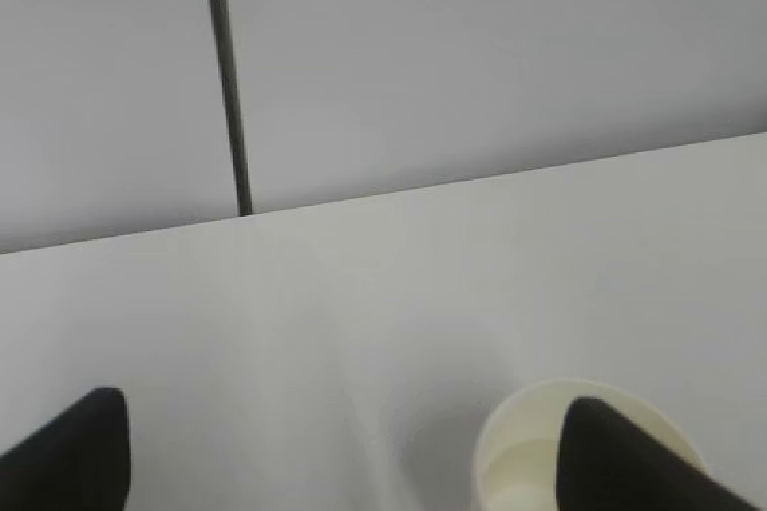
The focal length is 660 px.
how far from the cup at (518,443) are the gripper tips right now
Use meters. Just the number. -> 0.137
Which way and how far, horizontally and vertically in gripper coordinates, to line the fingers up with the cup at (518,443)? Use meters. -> 0.061 to the right / 0.074 down
